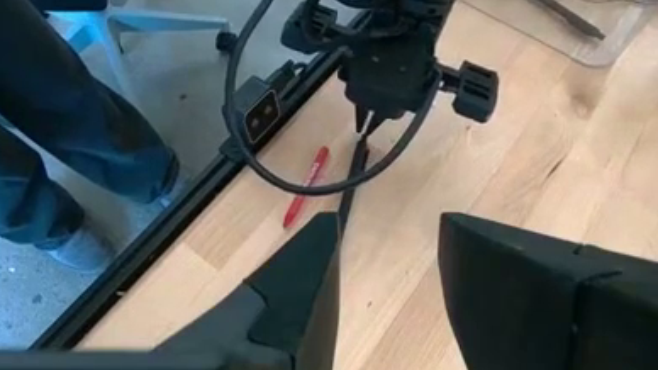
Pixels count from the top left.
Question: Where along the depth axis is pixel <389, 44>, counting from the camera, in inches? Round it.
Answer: Approximately 16 in.

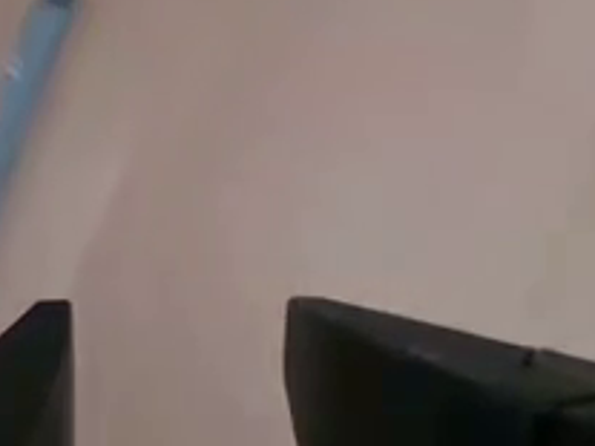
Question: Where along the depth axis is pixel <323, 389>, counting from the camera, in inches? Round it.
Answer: Approximately 4 in.

